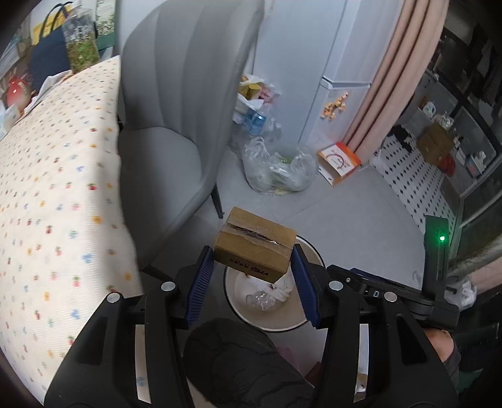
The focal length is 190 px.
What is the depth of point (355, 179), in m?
1.16
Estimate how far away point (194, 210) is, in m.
0.47
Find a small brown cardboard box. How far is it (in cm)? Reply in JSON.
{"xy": [251, 244], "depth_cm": 11.0}
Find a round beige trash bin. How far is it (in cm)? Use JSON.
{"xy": [286, 318], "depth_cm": 43.4}
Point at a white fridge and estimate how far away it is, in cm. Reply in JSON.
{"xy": [319, 50], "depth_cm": 56.7}
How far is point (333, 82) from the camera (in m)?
0.63
